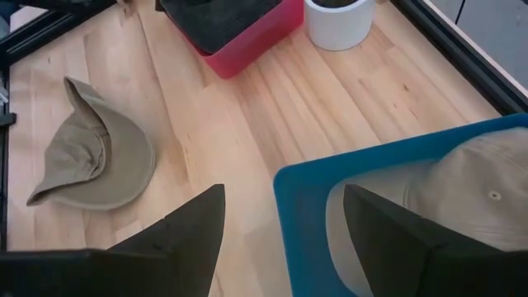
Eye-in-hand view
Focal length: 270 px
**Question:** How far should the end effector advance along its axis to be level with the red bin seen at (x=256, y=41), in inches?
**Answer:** About 13.4 inches.

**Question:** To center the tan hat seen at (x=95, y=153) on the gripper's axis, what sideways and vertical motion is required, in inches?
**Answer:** To center the tan hat seen at (x=95, y=153) on the tool axis, the gripper moves 11.1 inches left and 3.9 inches down.

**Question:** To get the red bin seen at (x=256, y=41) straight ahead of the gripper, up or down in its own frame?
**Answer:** For pointing at the red bin seen at (x=256, y=41), the required vertical shift in the end effector's frame is up.

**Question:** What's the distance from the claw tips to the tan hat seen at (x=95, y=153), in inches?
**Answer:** About 16.9 inches from the tan hat seen at (x=95, y=153).

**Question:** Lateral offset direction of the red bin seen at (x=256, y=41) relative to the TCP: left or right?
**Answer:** Hmm, left.

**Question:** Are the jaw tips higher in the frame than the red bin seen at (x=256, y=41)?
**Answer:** Nope.

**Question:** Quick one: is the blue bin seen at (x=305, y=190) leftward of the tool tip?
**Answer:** Nope

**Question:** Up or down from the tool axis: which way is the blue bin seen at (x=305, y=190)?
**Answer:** For pointing at the blue bin seen at (x=305, y=190), the required vertical shift in the end effector's frame is down.

